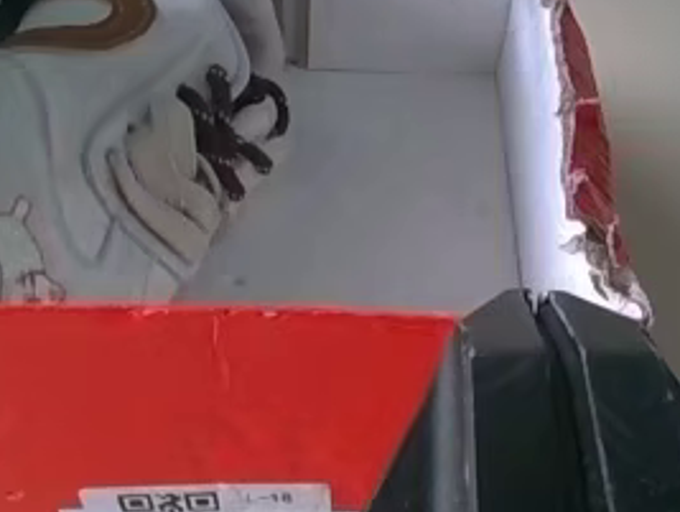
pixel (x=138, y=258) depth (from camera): 21.5 centimetres
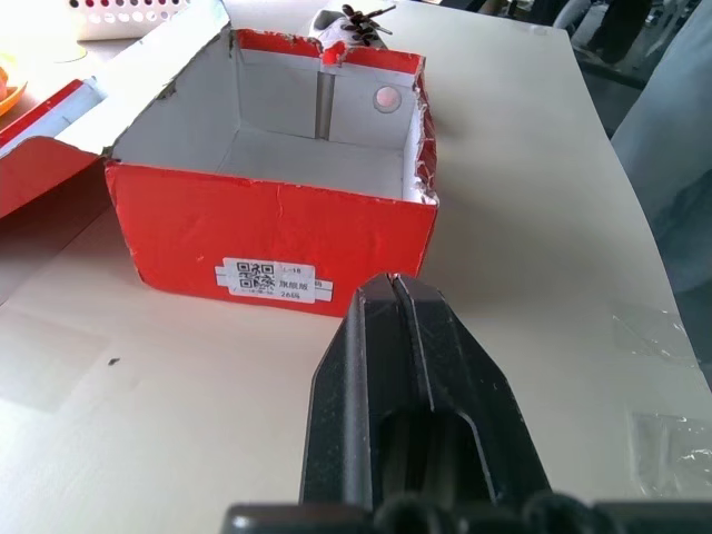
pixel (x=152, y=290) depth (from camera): 22.4 centimetres
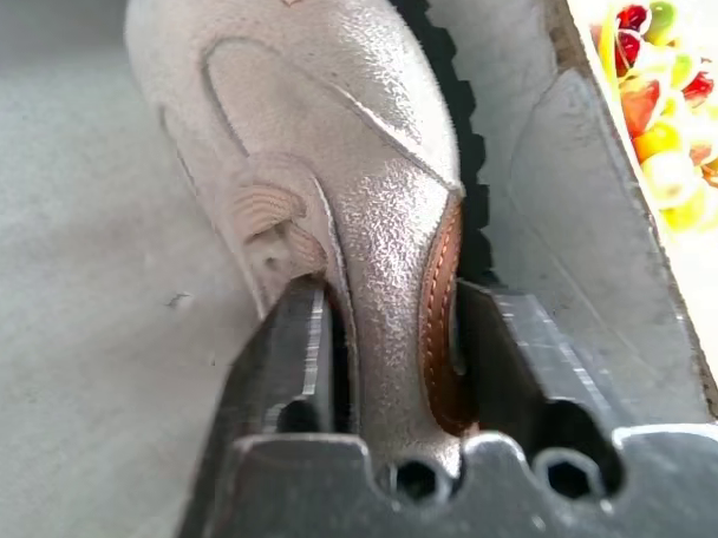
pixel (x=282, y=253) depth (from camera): 9.9 centimetres
